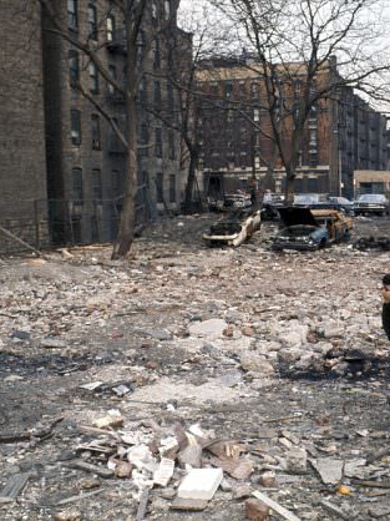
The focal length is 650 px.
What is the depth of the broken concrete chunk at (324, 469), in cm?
495.7
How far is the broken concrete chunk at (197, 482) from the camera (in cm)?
459.4
